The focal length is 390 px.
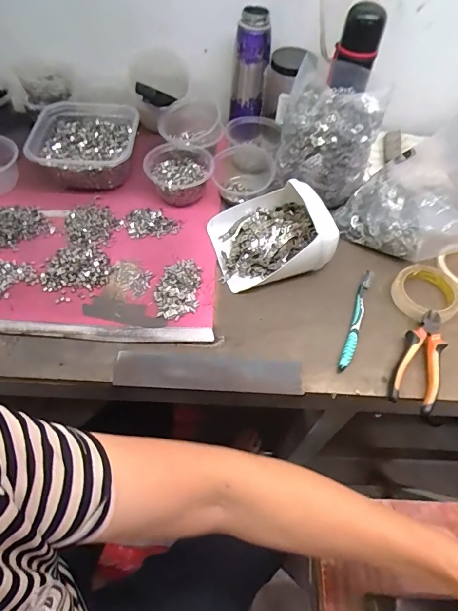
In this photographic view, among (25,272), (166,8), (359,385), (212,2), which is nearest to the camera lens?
(359,385)

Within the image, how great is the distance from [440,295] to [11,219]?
0.696 meters

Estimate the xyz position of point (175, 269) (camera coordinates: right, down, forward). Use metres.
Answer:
(-0.082, -0.055, 0.593)

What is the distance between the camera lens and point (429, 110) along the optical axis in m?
0.808

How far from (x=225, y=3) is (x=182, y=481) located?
823 mm

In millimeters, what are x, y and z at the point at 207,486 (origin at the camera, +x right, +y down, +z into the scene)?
(-18, 148, 318)

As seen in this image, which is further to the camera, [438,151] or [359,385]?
[438,151]

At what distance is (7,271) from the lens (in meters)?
0.575

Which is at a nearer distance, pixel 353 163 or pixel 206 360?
pixel 206 360

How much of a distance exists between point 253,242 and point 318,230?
10.8 cm

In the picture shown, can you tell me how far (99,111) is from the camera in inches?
27.24

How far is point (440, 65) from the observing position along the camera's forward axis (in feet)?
2.441

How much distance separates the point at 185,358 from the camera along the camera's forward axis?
52.3 cm

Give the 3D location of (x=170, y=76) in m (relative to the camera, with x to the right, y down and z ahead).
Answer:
(-0.125, -0.487, 0.824)

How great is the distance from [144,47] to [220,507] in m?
0.809

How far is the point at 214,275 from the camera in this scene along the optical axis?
23.59 inches

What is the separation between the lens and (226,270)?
607mm

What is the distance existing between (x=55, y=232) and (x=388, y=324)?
541mm

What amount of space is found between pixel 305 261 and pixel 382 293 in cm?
13.5

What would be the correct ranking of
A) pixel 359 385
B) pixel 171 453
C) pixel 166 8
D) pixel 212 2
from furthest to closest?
1. pixel 212 2
2. pixel 166 8
3. pixel 359 385
4. pixel 171 453

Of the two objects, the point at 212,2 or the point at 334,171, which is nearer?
the point at 334,171

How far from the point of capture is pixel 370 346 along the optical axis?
0.548 m

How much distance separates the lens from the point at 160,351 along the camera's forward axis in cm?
52.7
